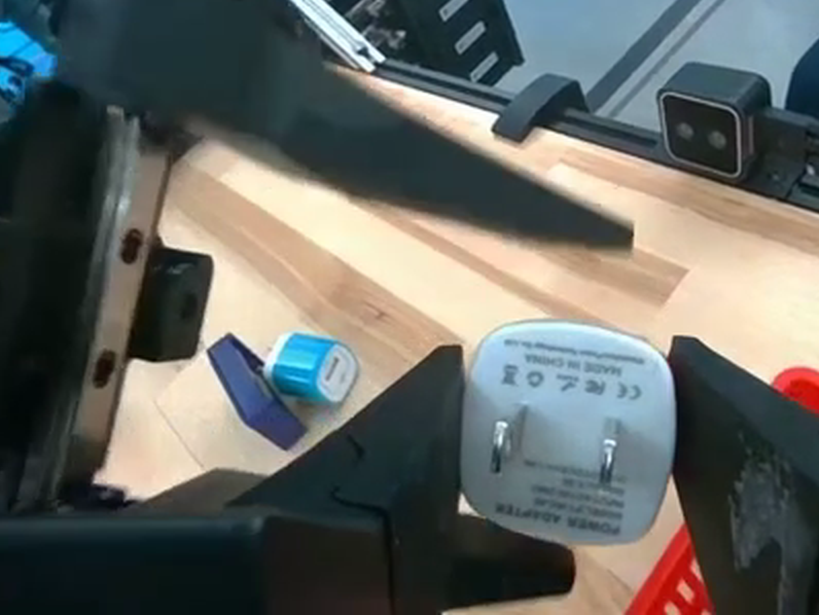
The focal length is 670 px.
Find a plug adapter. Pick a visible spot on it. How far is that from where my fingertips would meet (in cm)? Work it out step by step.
Where the fingertips would meet: pixel (568, 368), depth ≈ 11.0 cm
Plug adapter: pixel (568, 430), depth ≈ 9.2 cm
Forward = object depth - fingertip depth = 9.2 - 11.0 = -1.8 cm
Right of the fingertips ≈ -0.2 cm
Down from the fingertips ≈ 0.6 cm
Straight-line distance = √(forward² + right² + down²) = √((-1.8)² + (-0.2)² + 0.6²) = 1.9 cm
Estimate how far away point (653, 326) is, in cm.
30.5
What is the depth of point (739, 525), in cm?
7.6
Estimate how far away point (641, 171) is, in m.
0.37
